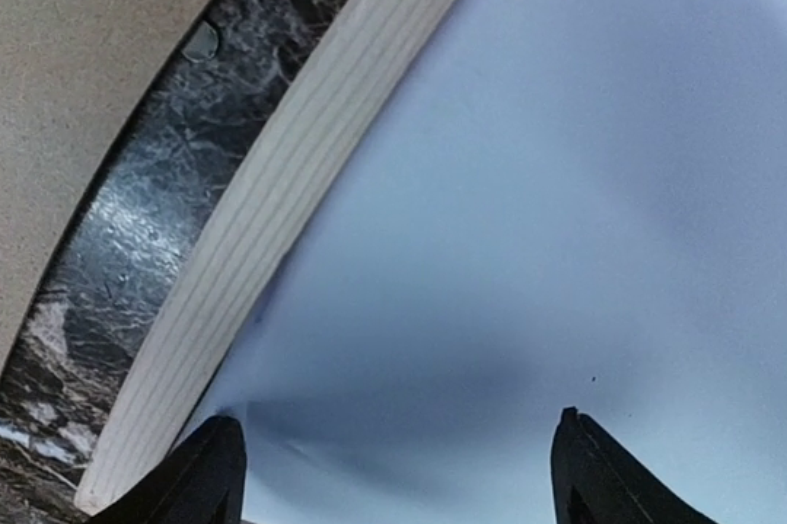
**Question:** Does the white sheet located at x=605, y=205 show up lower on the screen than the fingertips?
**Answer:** No.

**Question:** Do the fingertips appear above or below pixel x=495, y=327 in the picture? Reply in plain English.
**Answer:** The fingertips appear below pixel x=495, y=327 in the picture.

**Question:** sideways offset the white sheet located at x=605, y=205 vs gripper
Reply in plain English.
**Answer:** The horizontal offset in the image from the tool tip to the white sheet is 46 mm to the right.

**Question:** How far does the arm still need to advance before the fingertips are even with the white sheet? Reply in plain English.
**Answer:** Only counting the approach direction, the white sheet is forward of the fingertip plane by 31 mm.

